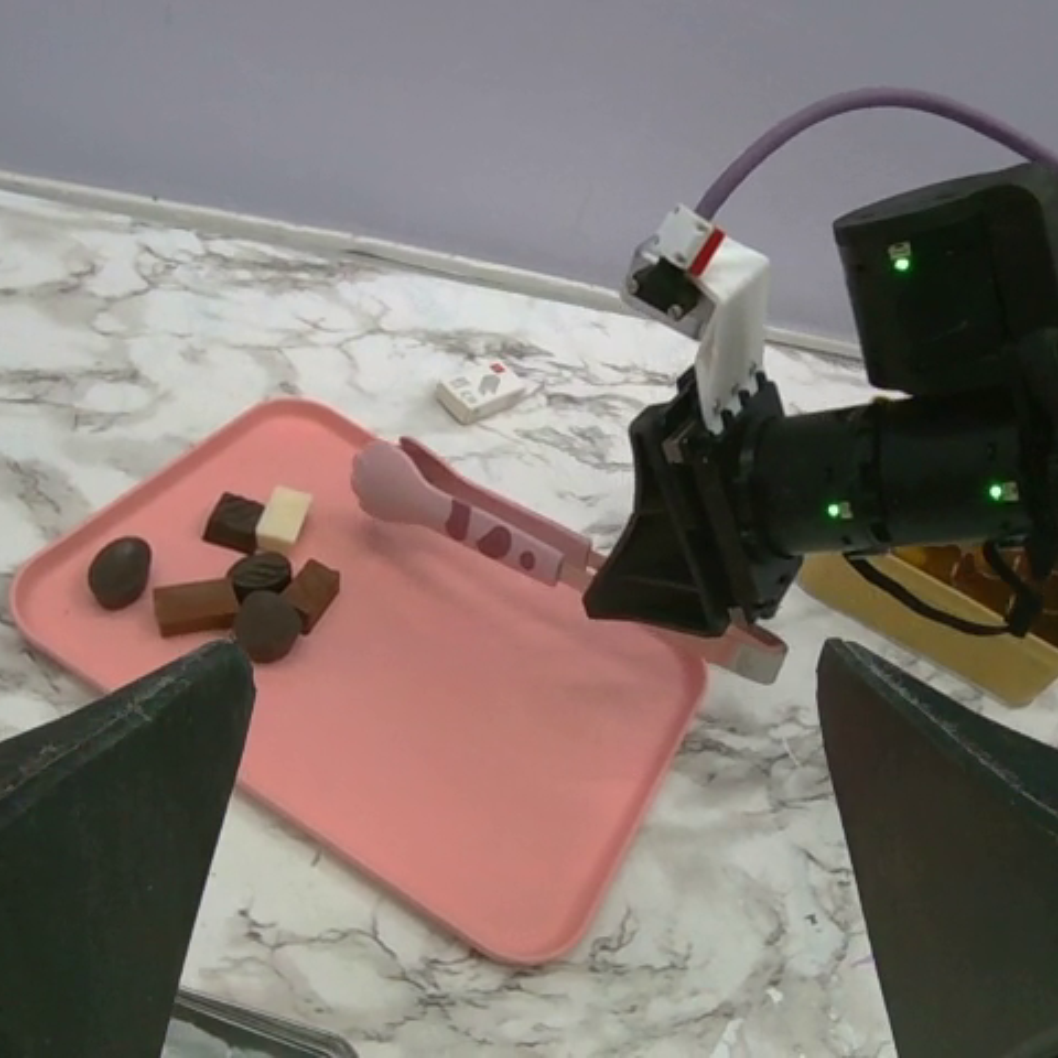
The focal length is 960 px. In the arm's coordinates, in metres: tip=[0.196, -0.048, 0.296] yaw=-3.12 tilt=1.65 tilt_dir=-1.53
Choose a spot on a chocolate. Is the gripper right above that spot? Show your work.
Chocolate: pixel (124, 560)
Where the gripper would land: below the image
Offset right in the image ≈ -0.124 m
Offset up in the image ≈ 0.217 m
Image right, in the arm's axes = (cos(yaw), sin(yaw)) = (cos(-3.12), sin(-3.12)) = (-1.000, -0.022)
Image up, in the arm's axes = (-sin(yaw), cos(yaw)) = (0.022, -1.000)
Move = offset right × image right + offset up × image up = -0.124 × (-1.000, -0.022) + 0.217 × (0.022, -1.000) = (0.129, -0.214) m
Goal = tip + move = (0.196, -0.048) + (0.129, -0.214) = (0.325, -0.262) m
Length of the move = √(0.129² + (-0.214)²) = 0.250 m
Lined up (within 0.02 m)? 0.250 ≥ 0.02, so no
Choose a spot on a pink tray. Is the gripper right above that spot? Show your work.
Pink tray: pixel (468, 728)
Where the gripper would land: below the image
Offset right in the image ≈ 0.050 m
Offset up in the image ≈ 0.175 m
Image right, in the arm's axes = (cos(yaw), sin(yaw)) = (cos(-3.12), sin(-3.12)) = (-1.000, -0.022)
Image up, in the arm's axes = (-sin(yaw), cos(yaw)) = (0.022, -1.000)
Move = offset right × image right + offset up × image up = 0.050 × (-1.000, -0.022) + 0.175 × (0.022, -1.000) = (-0.046, -0.176) m
Goal = tip + move = (0.196, -0.048) + (-0.046, -0.176) = (0.150, -0.224) m
Length of the move = √((-0.046)² + (-0.176)²) = 0.182 m
Lined up (within 0.02 m)? 0.182 ≥ 0.02, so no
